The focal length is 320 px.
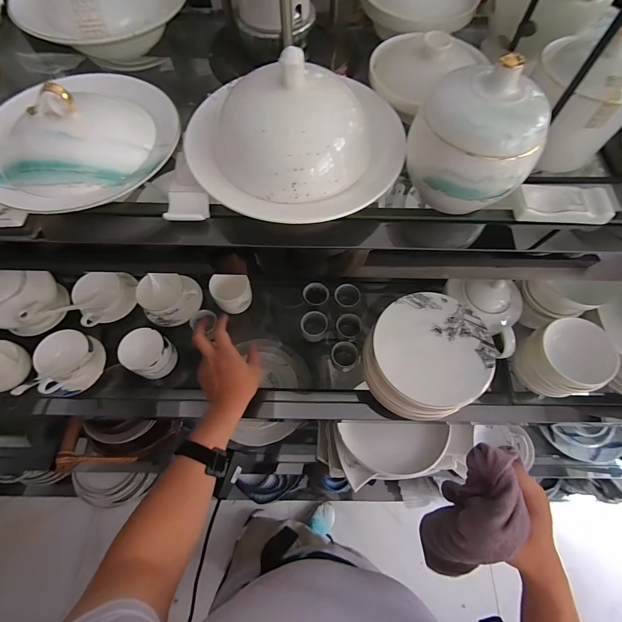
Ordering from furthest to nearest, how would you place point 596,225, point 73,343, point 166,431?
point 166,431
point 73,343
point 596,225

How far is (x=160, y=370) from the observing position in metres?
0.568

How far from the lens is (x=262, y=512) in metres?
1.265

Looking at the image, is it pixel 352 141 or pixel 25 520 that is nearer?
pixel 352 141

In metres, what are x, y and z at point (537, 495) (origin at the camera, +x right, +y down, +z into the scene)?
(0.245, 0.200, 0.334)

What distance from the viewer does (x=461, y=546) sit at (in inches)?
12.73

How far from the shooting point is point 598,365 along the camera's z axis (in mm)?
488

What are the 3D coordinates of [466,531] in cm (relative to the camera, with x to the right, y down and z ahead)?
(15.8, 22.5, 31.3)

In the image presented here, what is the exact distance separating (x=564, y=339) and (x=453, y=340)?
0.178 metres

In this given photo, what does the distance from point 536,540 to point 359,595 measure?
0.198m

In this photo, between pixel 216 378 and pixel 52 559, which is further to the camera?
pixel 52 559

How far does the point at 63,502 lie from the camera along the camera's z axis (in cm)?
146.8

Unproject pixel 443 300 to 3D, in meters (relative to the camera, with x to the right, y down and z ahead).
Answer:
(0.222, -0.014, 0.534)

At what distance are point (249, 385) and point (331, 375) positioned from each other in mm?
326

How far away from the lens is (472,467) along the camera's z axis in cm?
35.9

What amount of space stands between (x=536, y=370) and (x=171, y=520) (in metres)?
0.577

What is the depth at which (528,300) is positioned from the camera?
0.575 metres

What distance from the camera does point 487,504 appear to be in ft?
1.037

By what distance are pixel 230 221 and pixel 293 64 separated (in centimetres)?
14.0

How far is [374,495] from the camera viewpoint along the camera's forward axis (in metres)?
1.376

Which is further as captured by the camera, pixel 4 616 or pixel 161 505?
pixel 4 616

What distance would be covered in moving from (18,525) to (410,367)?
76.54 inches

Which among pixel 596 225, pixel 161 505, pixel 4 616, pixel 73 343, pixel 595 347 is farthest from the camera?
pixel 4 616
